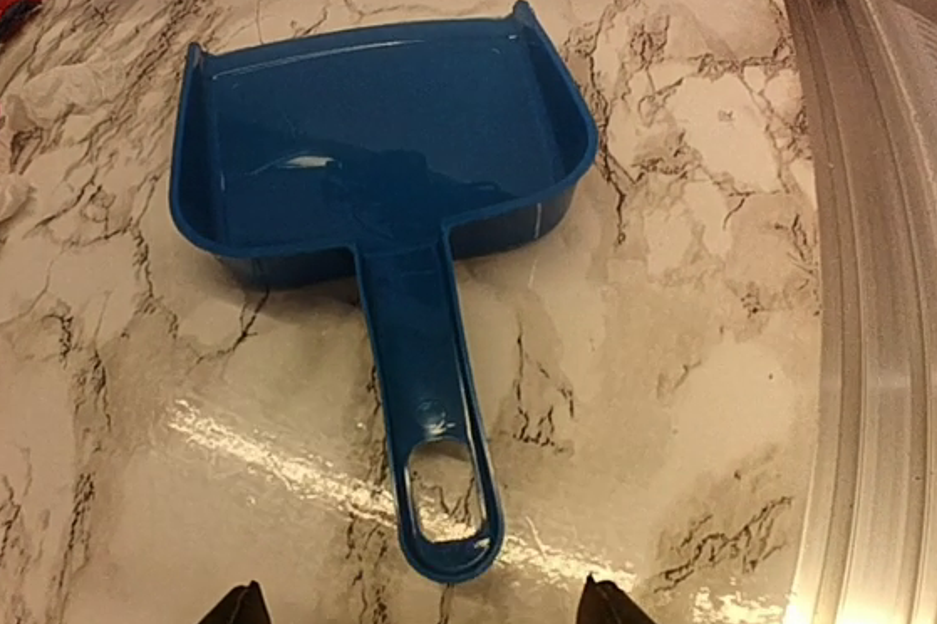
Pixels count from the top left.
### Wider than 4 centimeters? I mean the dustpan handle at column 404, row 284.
nope

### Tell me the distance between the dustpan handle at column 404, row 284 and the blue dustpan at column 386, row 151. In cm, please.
5.6 centimeters

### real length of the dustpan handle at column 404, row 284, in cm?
7.5 centimeters

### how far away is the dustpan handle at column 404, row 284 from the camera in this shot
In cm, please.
12.9 centimeters

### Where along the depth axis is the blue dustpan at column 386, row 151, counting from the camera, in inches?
6.5 inches

